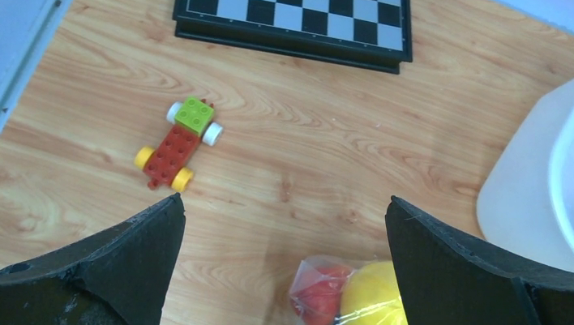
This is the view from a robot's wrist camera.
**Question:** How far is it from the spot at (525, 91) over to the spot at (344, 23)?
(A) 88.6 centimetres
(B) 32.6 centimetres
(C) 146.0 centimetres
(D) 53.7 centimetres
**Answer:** B

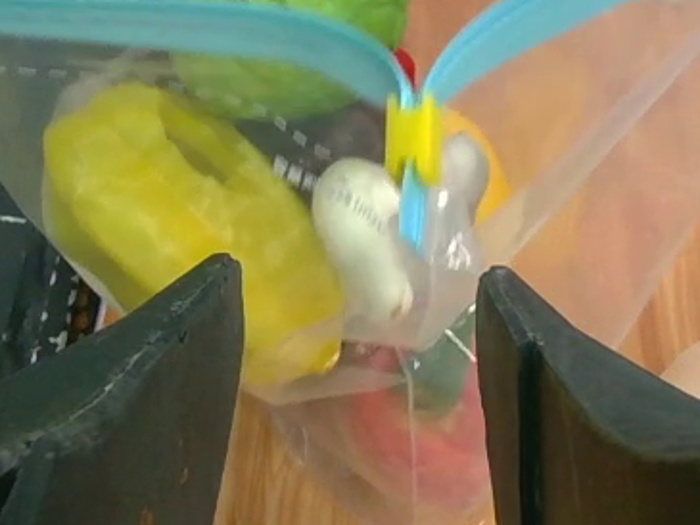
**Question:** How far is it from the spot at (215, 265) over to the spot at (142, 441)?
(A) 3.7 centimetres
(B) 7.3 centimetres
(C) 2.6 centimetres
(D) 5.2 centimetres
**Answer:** D

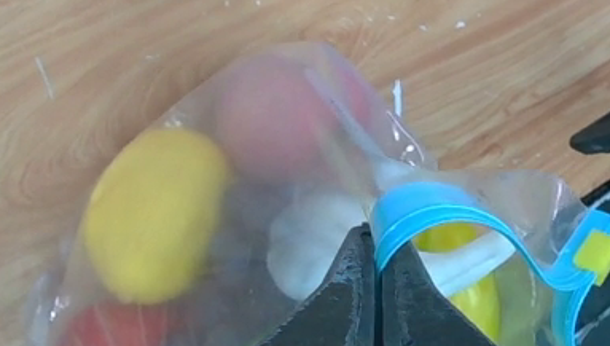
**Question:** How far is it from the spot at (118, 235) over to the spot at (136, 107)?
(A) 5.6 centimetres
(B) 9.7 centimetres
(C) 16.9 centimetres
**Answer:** B

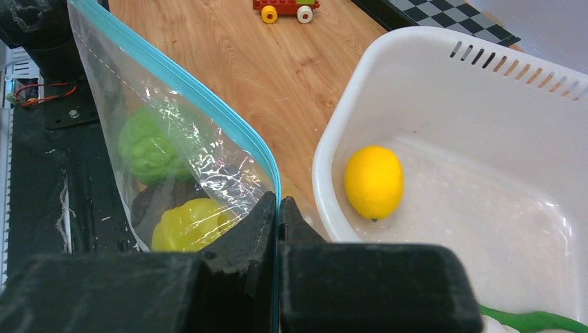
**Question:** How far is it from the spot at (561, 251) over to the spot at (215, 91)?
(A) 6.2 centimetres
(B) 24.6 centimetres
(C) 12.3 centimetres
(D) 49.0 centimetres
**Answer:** D

